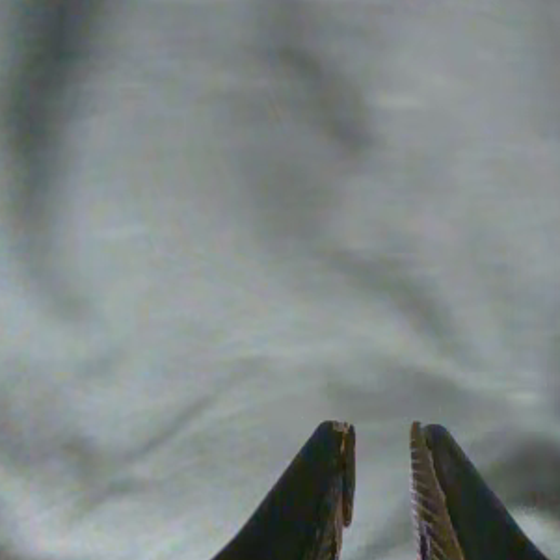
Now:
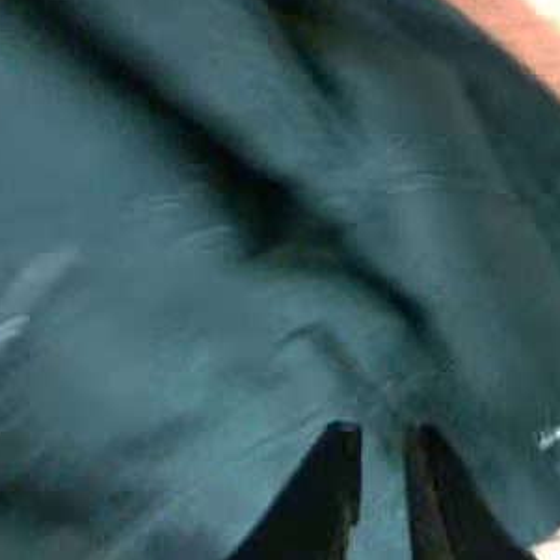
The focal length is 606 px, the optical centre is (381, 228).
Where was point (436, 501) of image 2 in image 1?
on the gripper
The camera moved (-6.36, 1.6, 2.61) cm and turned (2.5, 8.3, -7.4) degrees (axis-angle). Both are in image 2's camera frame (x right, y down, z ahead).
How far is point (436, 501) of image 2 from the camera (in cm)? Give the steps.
Match in image 1: it moves with the camera, so can't triangulate
Depth by eye ≈ 6.7 cm
